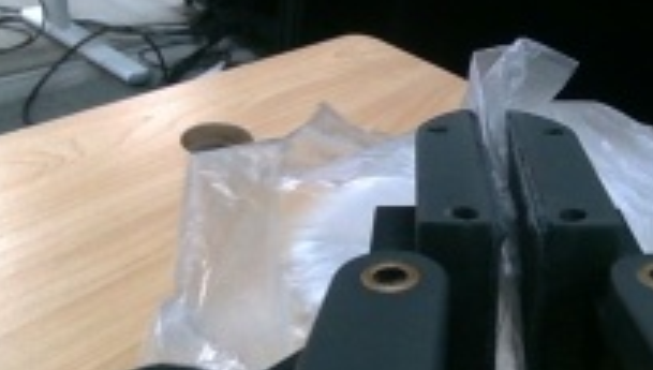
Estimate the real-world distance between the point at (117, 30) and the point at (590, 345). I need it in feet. 7.0 feet.
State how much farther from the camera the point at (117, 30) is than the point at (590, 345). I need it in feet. 6.5 feet.
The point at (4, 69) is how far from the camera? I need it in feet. 6.2 feet.
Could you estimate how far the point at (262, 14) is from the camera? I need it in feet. 6.1 feet.
